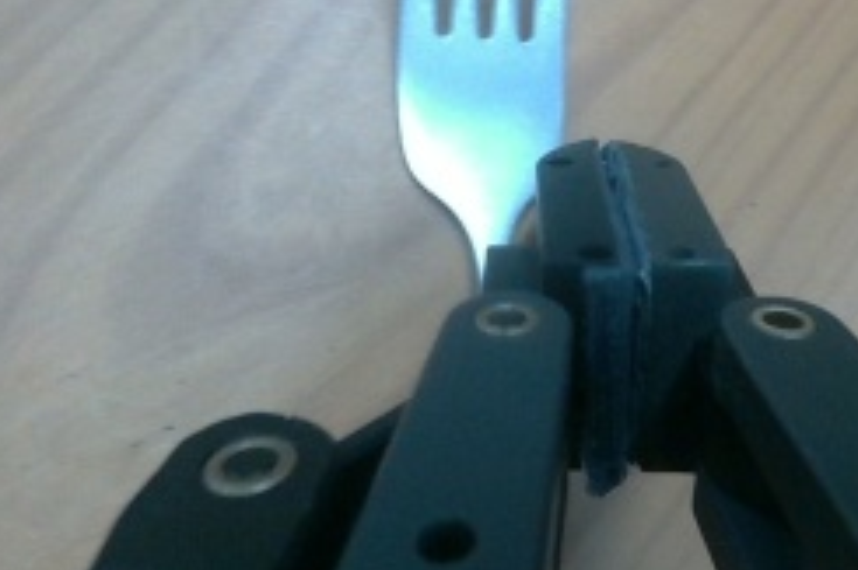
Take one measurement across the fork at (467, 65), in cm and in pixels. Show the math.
Actual size ≈ 2.4 cm
Opposite edges: (397, 62), (561, 69)
Apparent size = √((561 − 397)² + (69 − 62)²) = 164 px
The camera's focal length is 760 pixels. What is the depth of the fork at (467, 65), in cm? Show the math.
Depth = focal length × actual size ÷ apparent size = 760 × 2.4 ÷ 164 = 11.1 cm
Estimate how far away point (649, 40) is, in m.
0.12
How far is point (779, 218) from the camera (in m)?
0.12
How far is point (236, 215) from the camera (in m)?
0.10
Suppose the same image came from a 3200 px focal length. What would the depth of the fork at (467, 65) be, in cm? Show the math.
Depth = focal length × actual size ÷ apparent size = 3200 × 2.4 ÷ 164 = 46.8 cm
